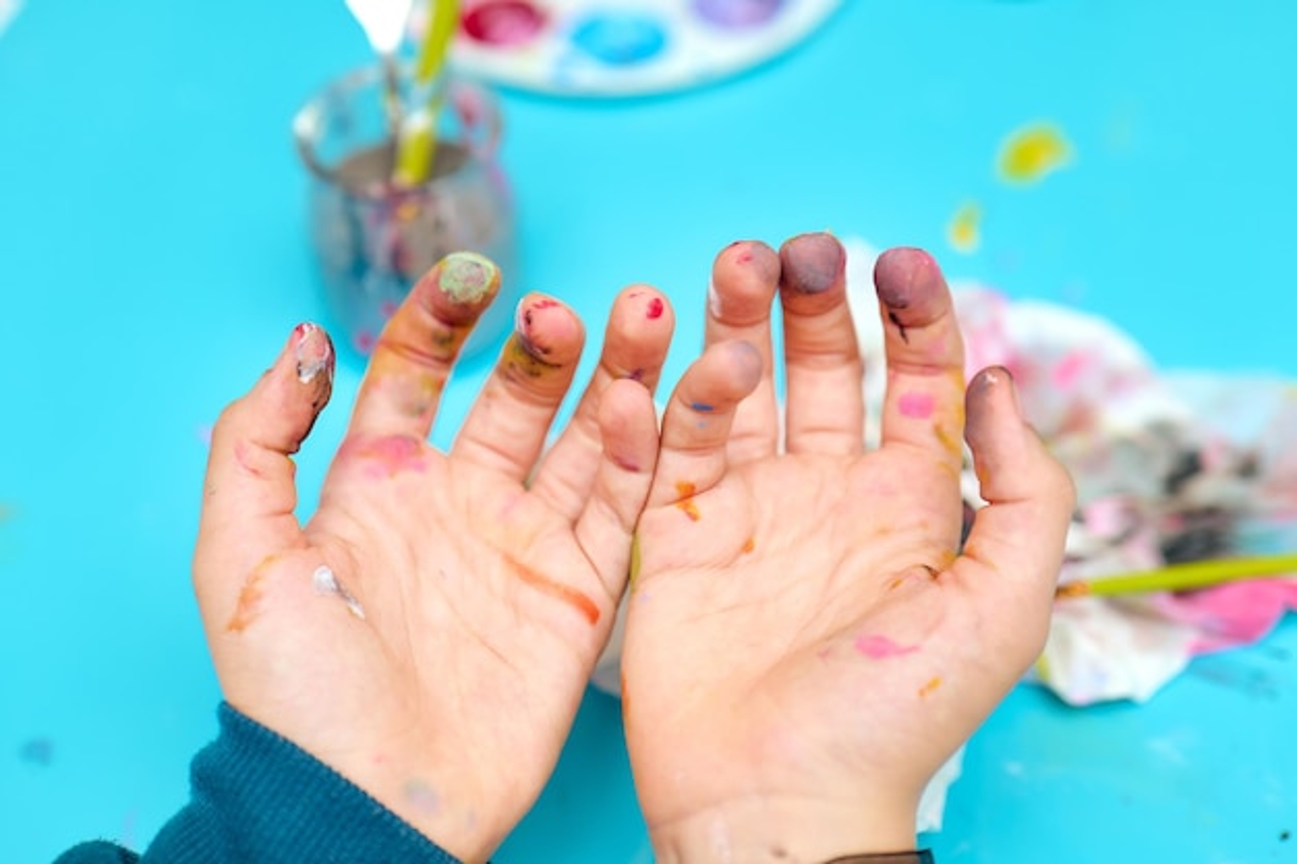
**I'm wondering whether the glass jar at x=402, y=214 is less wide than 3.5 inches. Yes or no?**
Yes.

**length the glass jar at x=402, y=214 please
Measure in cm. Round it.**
9

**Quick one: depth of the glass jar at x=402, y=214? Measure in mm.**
571

